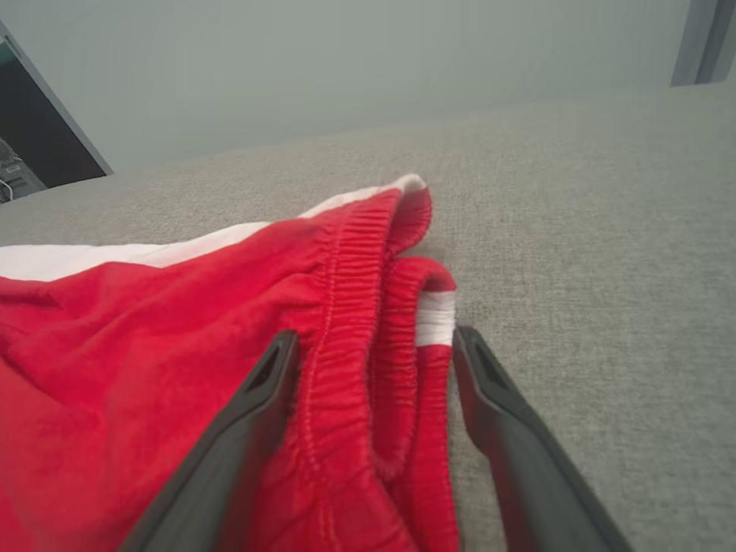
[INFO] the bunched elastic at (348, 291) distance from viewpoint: 11 centimetres
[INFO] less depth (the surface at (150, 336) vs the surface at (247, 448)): The surface at (247, 448)
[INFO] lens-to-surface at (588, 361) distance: 11 centimetres
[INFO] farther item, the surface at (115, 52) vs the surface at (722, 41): The surface at (115, 52)
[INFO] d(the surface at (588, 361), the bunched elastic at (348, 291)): 8 centimetres
